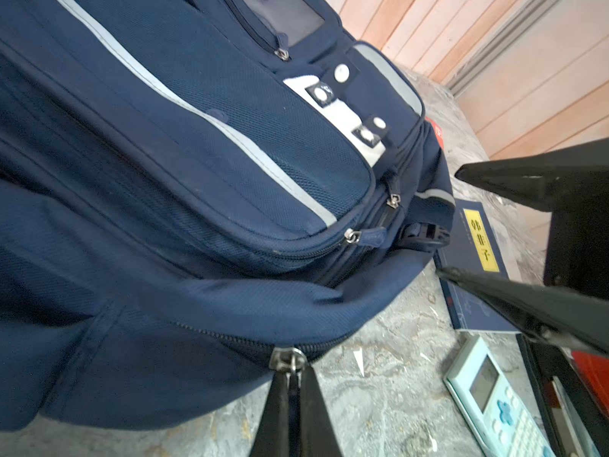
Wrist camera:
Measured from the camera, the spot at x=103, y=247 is 10.4 cm away.
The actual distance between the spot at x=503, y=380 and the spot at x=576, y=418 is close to 13.1 cm.
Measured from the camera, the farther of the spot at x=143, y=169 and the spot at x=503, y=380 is the spot at x=503, y=380.
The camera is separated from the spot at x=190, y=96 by 14.8 cm.
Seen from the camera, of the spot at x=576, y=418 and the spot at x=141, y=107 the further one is the spot at x=576, y=418.
